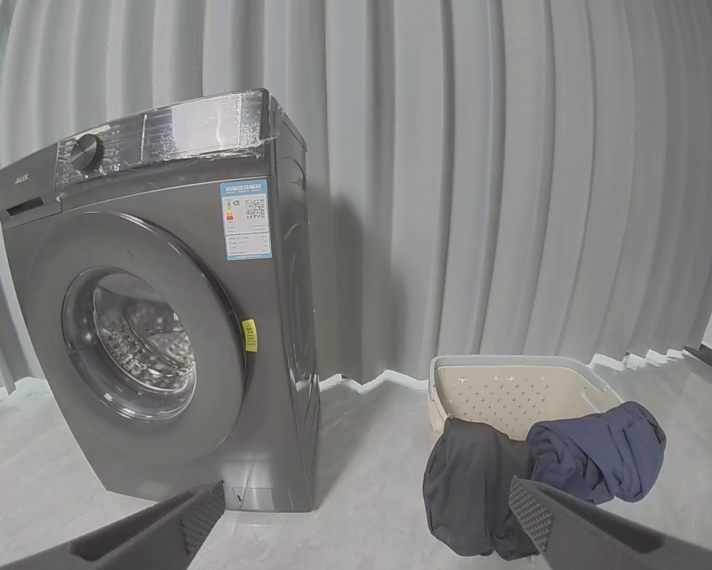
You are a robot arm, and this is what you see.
[request] distance from camera to the surface at (377, 437), in centimetres?
[reply] 87.5
[request] Depth of the surface at (237, 284) from the viewer, in centimetres?
[reply] 45.0
[request] distance camera the surface at (480, 265)
I need it in centimetres.
[reply] 103.7
[request] What's the camera depth reading for the surface at (213, 283), in centimetres?
[reply] 44.2
[request] The surface at (500, 158) is how far from the camera, in centimetres?
[reply] 98.4
[request] Where along the depth axis is the surface at (210, 337), counting from the camera, in centimetres?
[reply] 42.7
[request] Give me the direct distance from the surface at (377, 437) to the surface at (213, 283). I need it in centimetres.
[reply] 70.3
[request] camera to the surface at (438, 186) distance pls
I need it in centimetres.
[reply] 95.5
